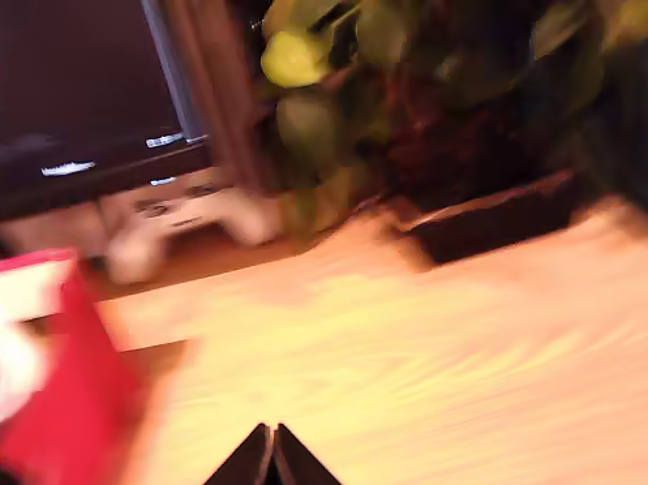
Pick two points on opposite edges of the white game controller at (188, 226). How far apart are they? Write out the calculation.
True size ≈ 15.3 cm
Opposite edges: (106, 252), (257, 205)
Size in the image = √((257 - 106)² + (252 - 205)²) = 158 px
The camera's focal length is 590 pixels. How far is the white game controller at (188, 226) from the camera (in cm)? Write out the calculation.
Depth = focal length · true size / size in the image = 590 · 15.3 / 158 = 57.1 cm
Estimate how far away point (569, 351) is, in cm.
32.7
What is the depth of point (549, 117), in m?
0.452
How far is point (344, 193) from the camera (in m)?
0.513
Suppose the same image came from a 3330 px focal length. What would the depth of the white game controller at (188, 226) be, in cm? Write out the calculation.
Depth = focal length · true size / size in the image = 3330 · 15.3 / 158 = 322.5 cm
